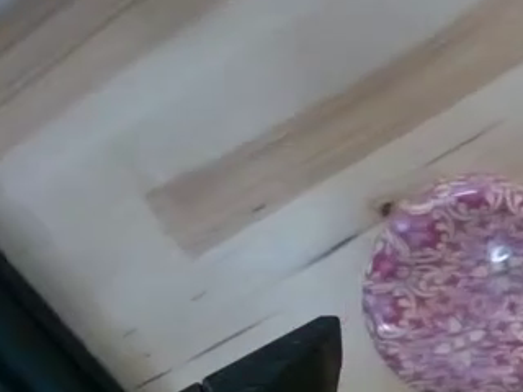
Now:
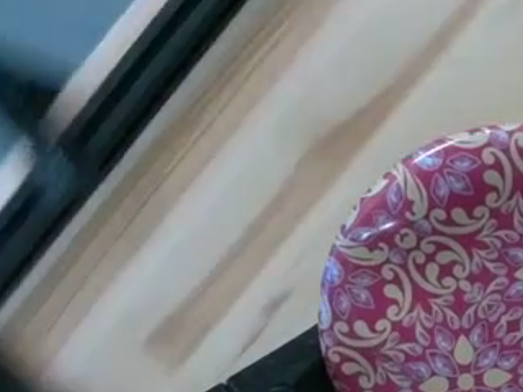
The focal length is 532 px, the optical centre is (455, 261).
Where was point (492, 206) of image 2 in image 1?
moved
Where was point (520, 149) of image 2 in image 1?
moved
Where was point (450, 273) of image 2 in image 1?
moved
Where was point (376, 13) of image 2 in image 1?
out of view
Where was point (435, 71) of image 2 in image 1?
out of view
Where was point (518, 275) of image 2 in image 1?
moved
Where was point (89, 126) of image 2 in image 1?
out of view
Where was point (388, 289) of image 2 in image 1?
moved
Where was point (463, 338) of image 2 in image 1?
moved
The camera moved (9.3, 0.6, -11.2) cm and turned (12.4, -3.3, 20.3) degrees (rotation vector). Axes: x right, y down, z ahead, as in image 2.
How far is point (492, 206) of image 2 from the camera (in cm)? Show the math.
Same point in image 1: it moved, so can't triangulate
Depth by eye ≈ 7.7 cm
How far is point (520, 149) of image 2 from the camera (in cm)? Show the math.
Same point in image 1: it moved, so can't triangulate
Depth by eye ≈ 7.6 cm
